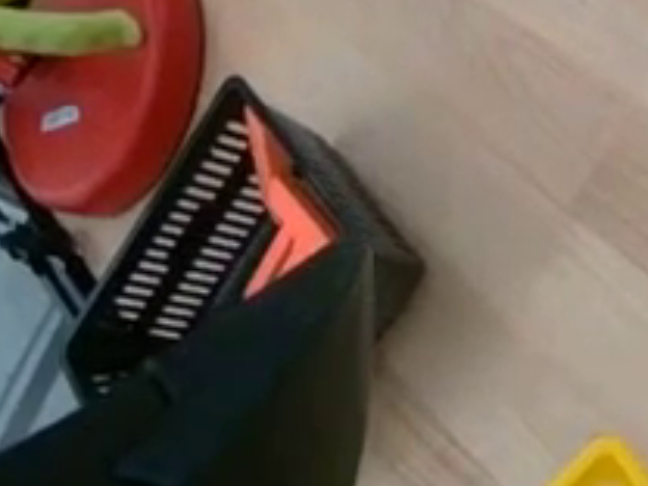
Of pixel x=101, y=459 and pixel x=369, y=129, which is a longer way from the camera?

Pixel x=369, y=129

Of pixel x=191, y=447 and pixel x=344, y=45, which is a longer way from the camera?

Pixel x=344, y=45

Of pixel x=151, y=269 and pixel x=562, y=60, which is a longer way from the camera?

Pixel x=151, y=269

